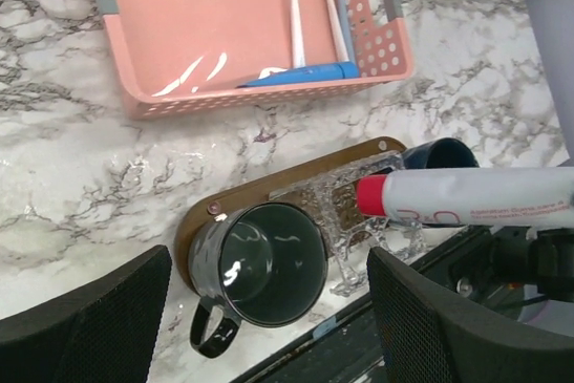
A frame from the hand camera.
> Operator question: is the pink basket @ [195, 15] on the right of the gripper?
nope
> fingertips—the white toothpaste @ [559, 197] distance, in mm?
147 millimetres
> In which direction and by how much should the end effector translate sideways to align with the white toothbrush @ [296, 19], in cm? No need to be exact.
right 2 centimetres
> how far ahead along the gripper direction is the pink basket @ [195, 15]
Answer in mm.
316 millimetres
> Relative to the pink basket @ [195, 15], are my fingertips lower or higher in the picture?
lower
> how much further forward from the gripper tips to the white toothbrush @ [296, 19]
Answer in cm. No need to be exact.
36 centimetres
